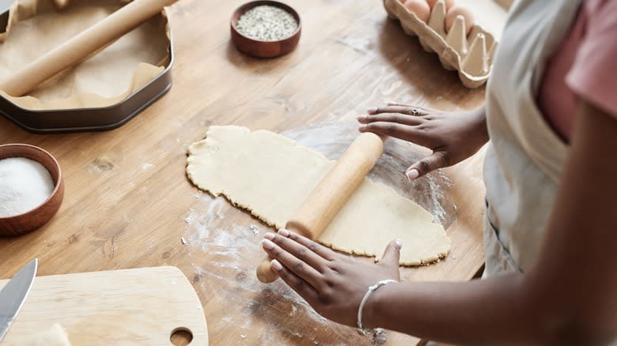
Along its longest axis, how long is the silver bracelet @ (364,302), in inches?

2.6 in

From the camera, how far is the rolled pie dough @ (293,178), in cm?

112.3 cm

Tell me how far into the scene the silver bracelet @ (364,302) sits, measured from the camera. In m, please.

0.946 m

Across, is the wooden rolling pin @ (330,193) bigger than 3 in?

No

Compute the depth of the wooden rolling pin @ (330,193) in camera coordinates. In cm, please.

106.5 cm

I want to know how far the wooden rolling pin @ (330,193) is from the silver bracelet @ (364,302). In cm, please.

16.8 cm

